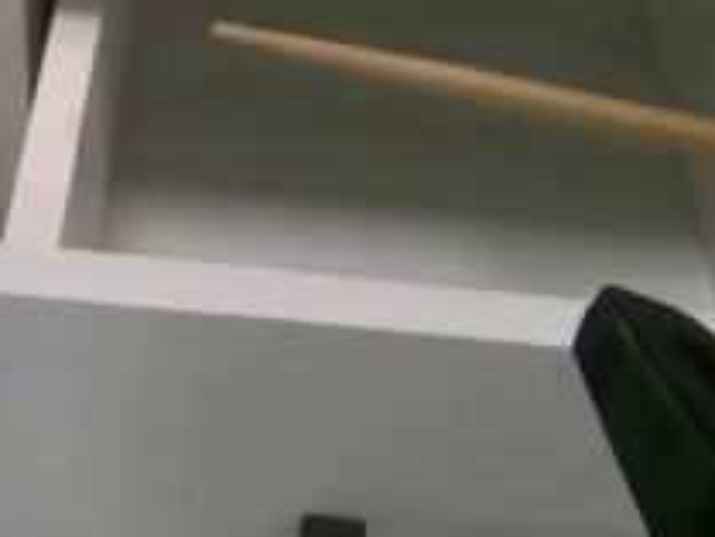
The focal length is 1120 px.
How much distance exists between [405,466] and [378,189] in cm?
25.4

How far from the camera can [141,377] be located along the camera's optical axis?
14.20 inches

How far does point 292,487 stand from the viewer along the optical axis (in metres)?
0.409

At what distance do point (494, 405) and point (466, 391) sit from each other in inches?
0.48

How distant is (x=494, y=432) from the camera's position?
38.7 centimetres

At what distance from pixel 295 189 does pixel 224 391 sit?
26.6cm

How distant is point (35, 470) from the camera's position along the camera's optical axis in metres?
0.396

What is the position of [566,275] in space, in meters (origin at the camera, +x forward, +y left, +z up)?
(0.609, -0.101, -0.006)

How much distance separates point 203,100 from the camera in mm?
649

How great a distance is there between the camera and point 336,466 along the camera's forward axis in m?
0.401

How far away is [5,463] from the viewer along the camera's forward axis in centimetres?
39.3

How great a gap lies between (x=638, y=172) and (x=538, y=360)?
1.093 feet

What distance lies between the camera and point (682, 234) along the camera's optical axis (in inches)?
25.29

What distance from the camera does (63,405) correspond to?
0.370 meters

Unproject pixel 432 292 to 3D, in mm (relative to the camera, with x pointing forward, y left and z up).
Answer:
(359, -21, -8)

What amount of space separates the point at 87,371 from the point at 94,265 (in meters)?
0.038

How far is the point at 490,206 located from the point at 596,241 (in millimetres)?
56

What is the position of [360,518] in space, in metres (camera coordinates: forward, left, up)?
(0.424, -0.001, -0.095)
